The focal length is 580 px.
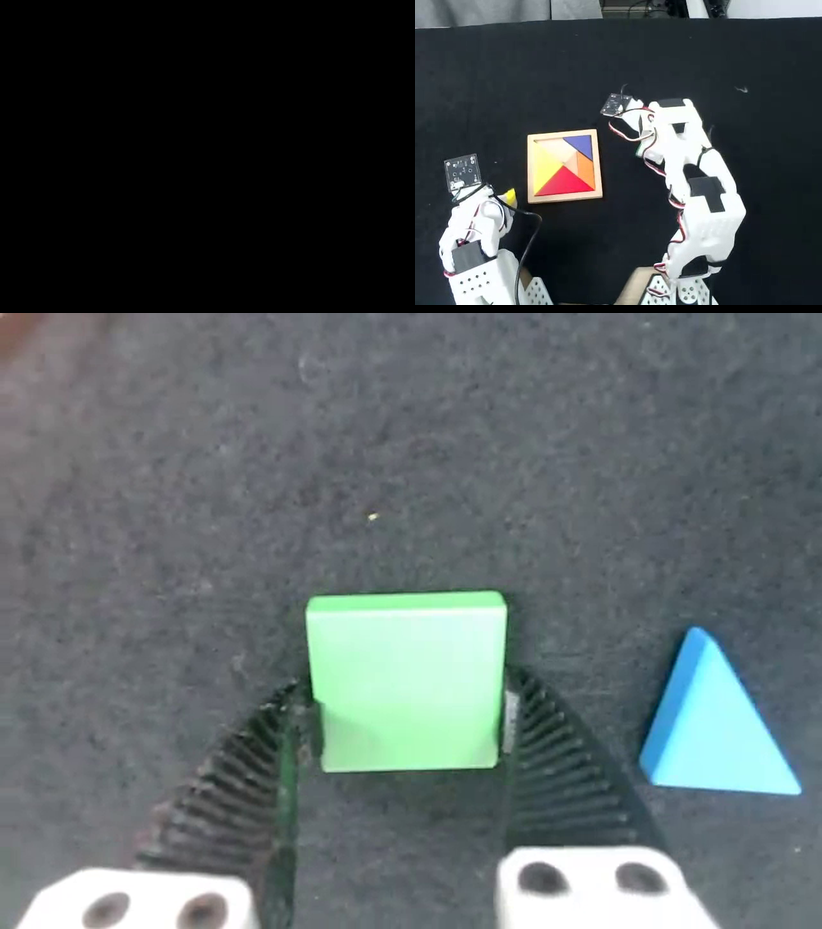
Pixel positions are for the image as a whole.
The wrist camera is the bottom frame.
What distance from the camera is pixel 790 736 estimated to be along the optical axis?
13.2 centimetres

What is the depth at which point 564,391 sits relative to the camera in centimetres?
9.8

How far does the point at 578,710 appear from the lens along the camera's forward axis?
0.13 metres

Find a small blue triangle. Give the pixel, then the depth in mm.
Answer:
[714,724], 121 mm

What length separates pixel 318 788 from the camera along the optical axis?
0.442ft

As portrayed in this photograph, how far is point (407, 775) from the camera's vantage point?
0.439ft

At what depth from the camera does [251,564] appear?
11.0 centimetres

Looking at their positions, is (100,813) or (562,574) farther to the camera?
(100,813)

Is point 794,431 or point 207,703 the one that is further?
point 207,703

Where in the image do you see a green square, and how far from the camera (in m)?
(405, 653), 0.105 m

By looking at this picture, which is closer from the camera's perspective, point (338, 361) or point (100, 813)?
point (338, 361)

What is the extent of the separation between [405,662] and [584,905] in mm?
49

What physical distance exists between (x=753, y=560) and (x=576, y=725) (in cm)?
4.8

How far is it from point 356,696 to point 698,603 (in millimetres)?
70

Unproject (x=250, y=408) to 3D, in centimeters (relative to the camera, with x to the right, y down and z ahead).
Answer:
(-2.6, -3.4, 9.8)

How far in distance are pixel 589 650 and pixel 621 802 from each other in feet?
0.12

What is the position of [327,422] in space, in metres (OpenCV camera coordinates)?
(-0.013, -0.032, 0.099)

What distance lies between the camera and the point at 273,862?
82 mm

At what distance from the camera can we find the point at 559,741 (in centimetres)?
10.2
